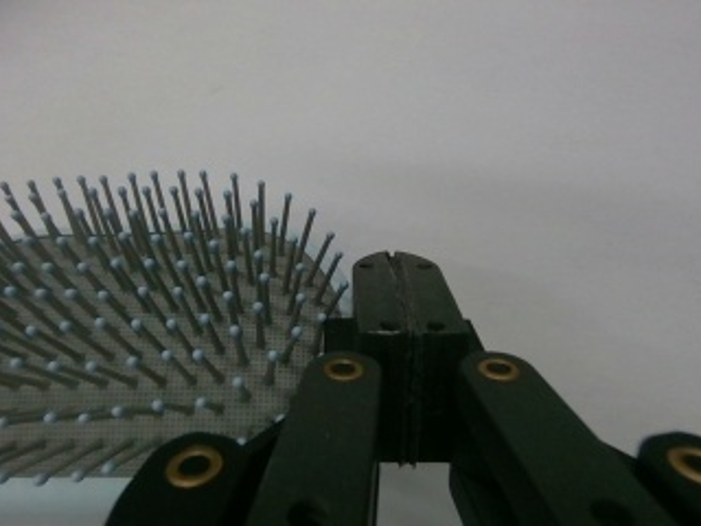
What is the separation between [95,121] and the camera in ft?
0.602

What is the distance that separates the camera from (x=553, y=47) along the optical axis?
0.186 m

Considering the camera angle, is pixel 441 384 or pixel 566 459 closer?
pixel 566 459

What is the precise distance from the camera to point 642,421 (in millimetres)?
108

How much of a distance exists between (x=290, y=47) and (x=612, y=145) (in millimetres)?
131

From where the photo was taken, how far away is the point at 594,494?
0.047 meters

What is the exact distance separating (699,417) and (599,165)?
7.9 centimetres

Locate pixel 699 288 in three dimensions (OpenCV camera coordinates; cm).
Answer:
(9.2, 0.7, 12.5)

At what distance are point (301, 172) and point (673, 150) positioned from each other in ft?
0.395

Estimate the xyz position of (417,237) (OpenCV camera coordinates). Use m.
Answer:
(0.020, -0.007, 0.141)

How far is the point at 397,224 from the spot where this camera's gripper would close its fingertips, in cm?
3.7

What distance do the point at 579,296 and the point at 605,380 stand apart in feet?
0.076

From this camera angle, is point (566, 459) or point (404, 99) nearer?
point (566, 459)

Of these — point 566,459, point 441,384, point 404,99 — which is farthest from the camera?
point 404,99

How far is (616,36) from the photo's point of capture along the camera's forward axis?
0.612 ft

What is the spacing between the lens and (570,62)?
180 millimetres

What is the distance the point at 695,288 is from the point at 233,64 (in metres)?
0.181

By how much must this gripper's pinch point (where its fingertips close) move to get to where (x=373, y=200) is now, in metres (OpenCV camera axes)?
(-0.001, -0.026, 0.038)

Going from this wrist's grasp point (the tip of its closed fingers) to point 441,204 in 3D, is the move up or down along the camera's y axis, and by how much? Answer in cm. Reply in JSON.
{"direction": "up", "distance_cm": 2.4}

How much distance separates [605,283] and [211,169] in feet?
0.419

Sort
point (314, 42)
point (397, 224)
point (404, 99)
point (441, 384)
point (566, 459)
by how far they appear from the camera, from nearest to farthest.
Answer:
point (566, 459)
point (441, 384)
point (397, 224)
point (404, 99)
point (314, 42)

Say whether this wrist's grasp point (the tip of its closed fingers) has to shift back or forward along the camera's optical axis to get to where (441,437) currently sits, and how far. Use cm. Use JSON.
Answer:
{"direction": "back", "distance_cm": 3.5}

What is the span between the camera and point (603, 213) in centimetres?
14.0

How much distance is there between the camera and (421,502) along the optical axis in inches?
4.05

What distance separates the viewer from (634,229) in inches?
5.39

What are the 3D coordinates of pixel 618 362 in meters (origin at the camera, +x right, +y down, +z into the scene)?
(0.066, 0.024, 0.116)
